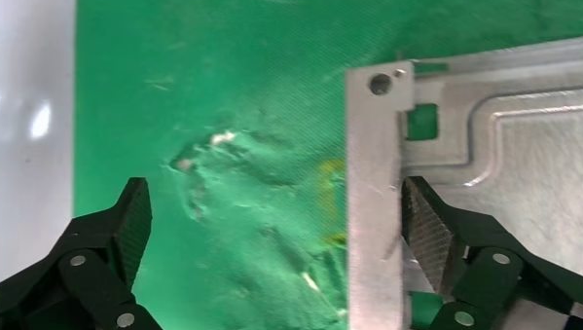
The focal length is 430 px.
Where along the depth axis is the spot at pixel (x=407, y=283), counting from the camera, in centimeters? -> It's roughly 15.7 centimeters from the lens.
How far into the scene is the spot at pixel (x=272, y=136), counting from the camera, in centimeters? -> I'd estimate 19.2 centimeters.
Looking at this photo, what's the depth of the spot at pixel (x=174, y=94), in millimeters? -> Its depth is about 214 millimeters.
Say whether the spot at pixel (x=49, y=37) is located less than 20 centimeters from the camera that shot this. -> no
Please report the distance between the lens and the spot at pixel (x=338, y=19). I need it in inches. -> Its depth is about 7.1 inches.
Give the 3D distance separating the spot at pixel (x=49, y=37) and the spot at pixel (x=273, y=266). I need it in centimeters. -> Straight line: 36.5 centimeters.
